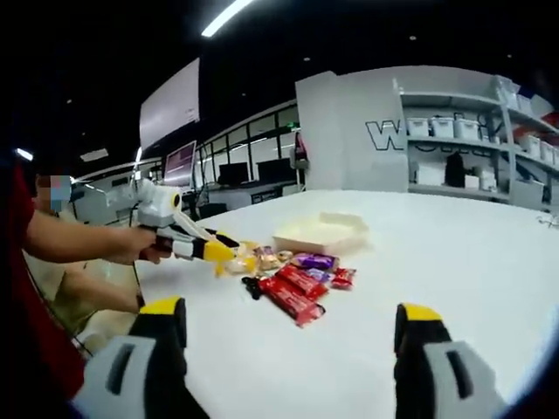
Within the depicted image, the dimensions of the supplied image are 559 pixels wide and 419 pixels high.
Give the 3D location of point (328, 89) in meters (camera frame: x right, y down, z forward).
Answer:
(0.613, -2.026, 2.266)

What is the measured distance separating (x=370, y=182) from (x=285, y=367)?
4.092ft

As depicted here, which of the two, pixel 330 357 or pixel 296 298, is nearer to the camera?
pixel 330 357

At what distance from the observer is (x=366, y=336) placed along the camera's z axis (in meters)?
0.14

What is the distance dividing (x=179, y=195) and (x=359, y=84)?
305.7 cm

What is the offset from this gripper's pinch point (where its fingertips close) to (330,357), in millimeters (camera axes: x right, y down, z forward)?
(26, 69, 1)

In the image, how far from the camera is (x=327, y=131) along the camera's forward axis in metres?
2.50

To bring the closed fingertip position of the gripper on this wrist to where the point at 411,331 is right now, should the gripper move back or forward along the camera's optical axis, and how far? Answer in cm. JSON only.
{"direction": "back", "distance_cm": 6.9}

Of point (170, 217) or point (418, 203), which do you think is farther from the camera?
point (418, 203)

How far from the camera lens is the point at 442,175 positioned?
163.3 cm

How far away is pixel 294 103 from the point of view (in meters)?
3.19

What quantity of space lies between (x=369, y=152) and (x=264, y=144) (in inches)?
96.48

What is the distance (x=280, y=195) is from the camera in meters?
2.70

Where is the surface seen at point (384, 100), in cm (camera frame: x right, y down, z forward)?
(141.4, -176.9, 201.8)

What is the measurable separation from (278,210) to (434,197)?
834mm

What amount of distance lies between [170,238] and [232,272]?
11.9 centimetres

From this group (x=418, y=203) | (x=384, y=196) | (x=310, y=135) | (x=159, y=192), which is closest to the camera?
(x=159, y=192)

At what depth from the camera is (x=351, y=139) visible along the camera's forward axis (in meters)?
2.50

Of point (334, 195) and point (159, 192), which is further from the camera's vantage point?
point (334, 195)

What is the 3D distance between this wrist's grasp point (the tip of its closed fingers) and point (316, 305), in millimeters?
80

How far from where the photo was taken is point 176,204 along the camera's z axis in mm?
269

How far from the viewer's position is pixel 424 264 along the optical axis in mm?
242

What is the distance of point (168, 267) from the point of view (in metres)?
0.32

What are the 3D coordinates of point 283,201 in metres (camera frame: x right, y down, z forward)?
(-0.031, -0.102, 0.992)

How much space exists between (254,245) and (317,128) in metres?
2.68

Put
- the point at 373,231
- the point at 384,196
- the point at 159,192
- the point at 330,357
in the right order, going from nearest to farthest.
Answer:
the point at 330,357 < the point at 159,192 < the point at 373,231 < the point at 384,196

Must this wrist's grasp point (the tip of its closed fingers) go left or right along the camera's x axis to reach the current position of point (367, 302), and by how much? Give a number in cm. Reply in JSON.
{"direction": "right", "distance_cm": 8.4}
